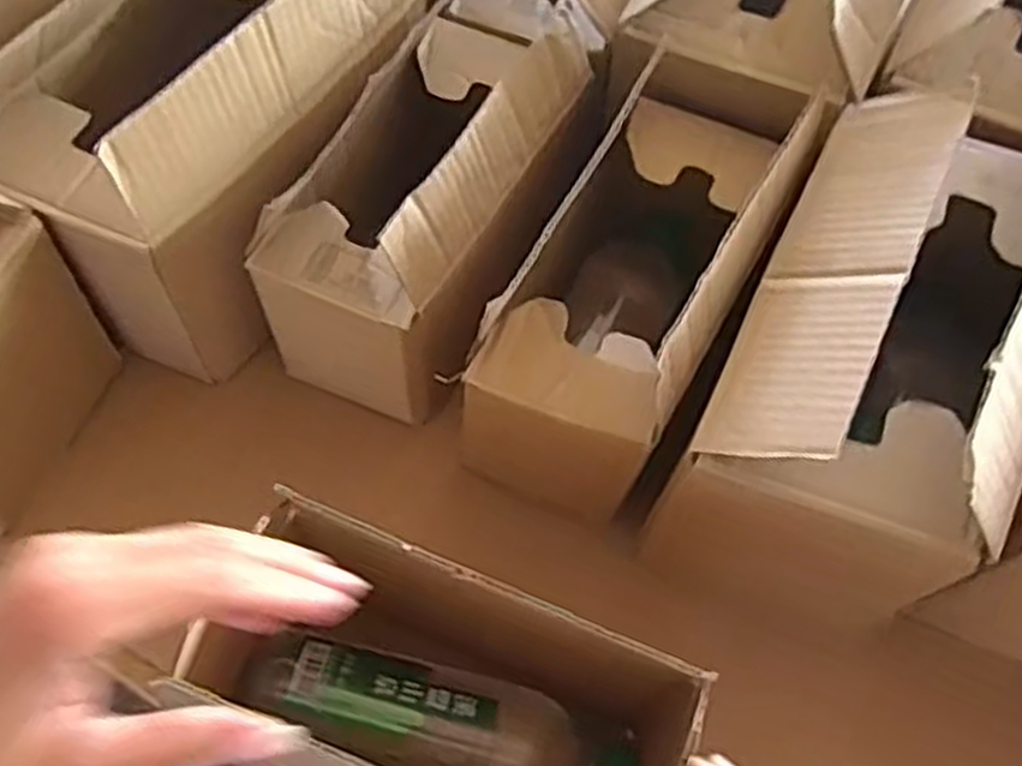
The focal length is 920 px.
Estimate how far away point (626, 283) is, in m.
0.456
